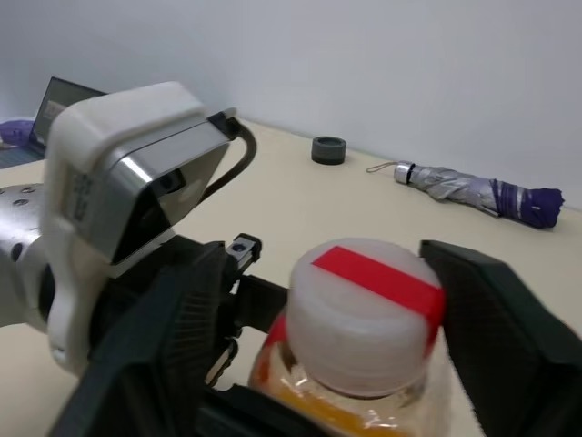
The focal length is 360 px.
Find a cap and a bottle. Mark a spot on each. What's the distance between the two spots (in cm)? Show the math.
Cap: at (366, 300), depth ≈ 8.2 cm
Bottle: at (352, 357), depth ≈ 8.4 cm
Difference across the image ≈ 1.4 cm
Depth difference = 8.4 - 8.2 = 0.2 cm
Straight-line distance = √(difference across the image² + depth difference²) = √(1.4² + 0.2²) = 1.4 cm
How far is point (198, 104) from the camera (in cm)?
12.2
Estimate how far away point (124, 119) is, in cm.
10.0
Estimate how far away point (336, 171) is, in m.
0.636
